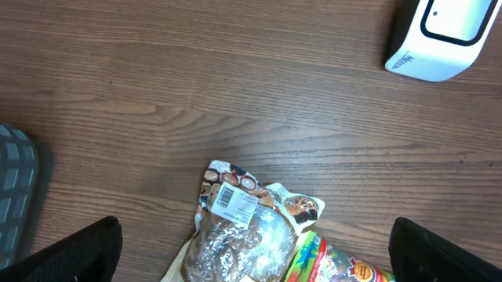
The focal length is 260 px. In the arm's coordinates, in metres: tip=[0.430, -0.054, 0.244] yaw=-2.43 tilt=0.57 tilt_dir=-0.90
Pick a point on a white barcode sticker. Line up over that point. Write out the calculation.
White barcode sticker: pixel (234, 206)
Spot straight below the gripper: (246, 188)
Error right in the image ≈ -0.014 m
Error up in the image ≈ -0.021 m
Image right, in the arm's axes = (cos(yaw), sin(yaw)) = (cos(-2.43), sin(-2.43)) = (-0.757, -0.653)
Image up, in the arm's axes = (-sin(yaw), cos(yaw)) = (0.653, -0.757)
Move = error right × image right + error up × image up = -0.014 × (-0.757, -0.653) + (-0.021) × (0.653, -0.757) = (-0.003, 0.025) m
Target = tip + move = (0.430, -0.054) + (-0.003, 0.025) = (0.427, -0.029) m
Length of the move = √((-0.003)² + 0.025²) = 0.025 m
Already lined up (within 0.02 m)? 0.025 ≥ 0.02, so no
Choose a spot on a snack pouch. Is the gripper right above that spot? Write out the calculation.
Snack pouch: pixel (256, 218)
Spot straight below the gripper: (246, 188)
Error right in the image ≈ 0.013 m
Error up in the image ≈ -0.035 m
Image right, in the arm's axes = (cos(yaw), sin(yaw)) = (cos(-2.43), sin(-2.43)) = (-0.757, -0.653)
Image up, in the arm's axes = (-sin(yaw), cos(yaw)) = (0.653, -0.757)
Move = error right × image right + error up × image up = 0.013 × (-0.757, -0.653) + (-0.035) × (0.653, -0.757) = (-0.033, 0.018) m
Target = tip + move = (0.430, -0.054) + (-0.033, 0.018) = (0.397, -0.036) m
Length of the move = √((-0.033)² + 0.018²) = 0.038 m
Lined up (within 0.02 m)? 0.038 ≥ 0.02, so no
